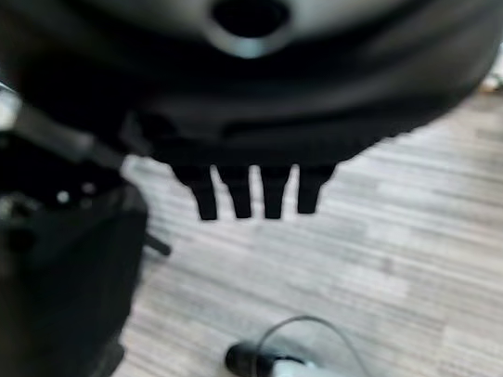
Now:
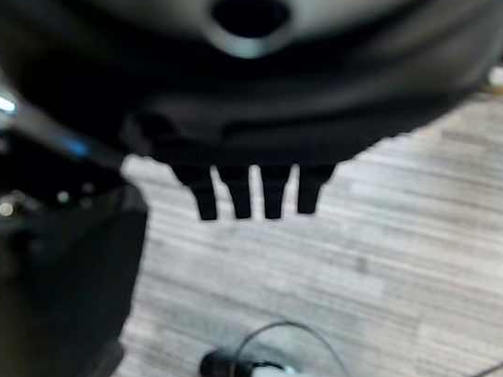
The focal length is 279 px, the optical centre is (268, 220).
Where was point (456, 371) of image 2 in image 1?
[480, 375]
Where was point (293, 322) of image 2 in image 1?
[315, 318]
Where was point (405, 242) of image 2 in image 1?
[432, 244]
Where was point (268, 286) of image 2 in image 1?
[292, 283]
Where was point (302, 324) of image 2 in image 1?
[323, 321]
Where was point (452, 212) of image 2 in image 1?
[484, 213]
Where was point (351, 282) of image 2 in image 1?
[375, 282]
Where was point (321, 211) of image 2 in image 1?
[345, 211]
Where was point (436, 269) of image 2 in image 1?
[465, 272]
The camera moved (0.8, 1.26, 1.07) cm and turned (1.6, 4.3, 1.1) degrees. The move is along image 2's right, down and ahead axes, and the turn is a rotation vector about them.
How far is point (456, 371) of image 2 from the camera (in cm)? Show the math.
Match in image 1: (480, 375)
Lens distortion: small
With the camera's turn undone = (480, 375) rotated by (-1.6, -4.3, -1.1) degrees = (454, 373)
Parallax in x = 454 − 456 = -2 px, too small to triangulate
Depth by eye ≈ 47.0 cm
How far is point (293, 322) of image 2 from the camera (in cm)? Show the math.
Match in image 1: (315, 318)
Lens distortion: small
With the camera's turn undone = (315, 318) rotated by (-1.6, -4.3, -1.1) degrees = (296, 325)
Parallax in x = 296 − 293 = 3 px, too small to triangulate
Depth by eye ≈ 53.4 cm
